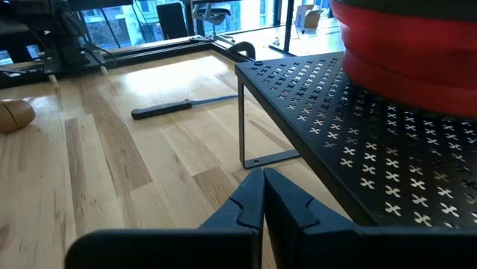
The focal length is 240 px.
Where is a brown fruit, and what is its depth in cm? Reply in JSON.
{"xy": [17, 112], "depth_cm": 38.2}
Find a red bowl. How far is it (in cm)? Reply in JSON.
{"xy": [410, 60], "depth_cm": 14.6}
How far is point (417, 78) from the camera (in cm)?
15.2
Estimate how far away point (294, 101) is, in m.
0.186
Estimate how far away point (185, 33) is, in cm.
307.7
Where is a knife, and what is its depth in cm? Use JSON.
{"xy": [143, 113], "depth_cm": 42.1}
